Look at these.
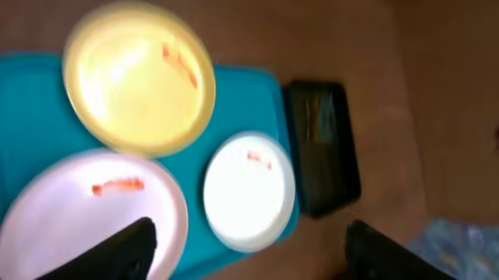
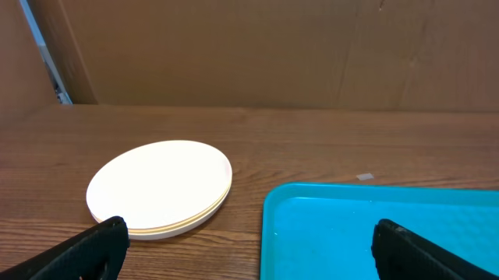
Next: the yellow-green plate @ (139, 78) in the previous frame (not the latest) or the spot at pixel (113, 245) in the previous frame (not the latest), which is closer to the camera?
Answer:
the spot at pixel (113, 245) in the previous frame (not the latest)
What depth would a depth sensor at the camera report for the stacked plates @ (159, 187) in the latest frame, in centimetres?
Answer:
about 35.7 centimeters
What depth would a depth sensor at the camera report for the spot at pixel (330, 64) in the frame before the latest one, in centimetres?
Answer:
about 60.3 centimeters
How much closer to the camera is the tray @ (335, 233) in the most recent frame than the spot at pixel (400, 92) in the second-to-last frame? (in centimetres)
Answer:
53.8 centimeters
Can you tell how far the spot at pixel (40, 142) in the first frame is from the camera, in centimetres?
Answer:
about 26.8 centimeters
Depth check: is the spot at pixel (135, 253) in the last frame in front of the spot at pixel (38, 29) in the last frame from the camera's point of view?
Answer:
yes
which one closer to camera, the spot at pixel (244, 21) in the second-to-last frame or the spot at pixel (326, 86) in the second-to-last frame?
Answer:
the spot at pixel (244, 21) in the second-to-last frame
